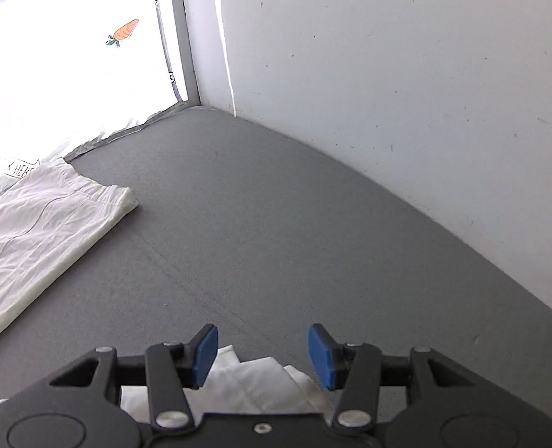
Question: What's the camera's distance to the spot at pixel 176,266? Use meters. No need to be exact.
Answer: 0.28

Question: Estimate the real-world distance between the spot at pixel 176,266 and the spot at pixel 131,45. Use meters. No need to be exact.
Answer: 0.45

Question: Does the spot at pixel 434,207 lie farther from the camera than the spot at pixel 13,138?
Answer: Nope

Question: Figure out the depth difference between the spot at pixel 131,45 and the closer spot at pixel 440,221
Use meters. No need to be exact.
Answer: 0.16

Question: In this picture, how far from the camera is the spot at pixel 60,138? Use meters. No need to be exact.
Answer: 0.48

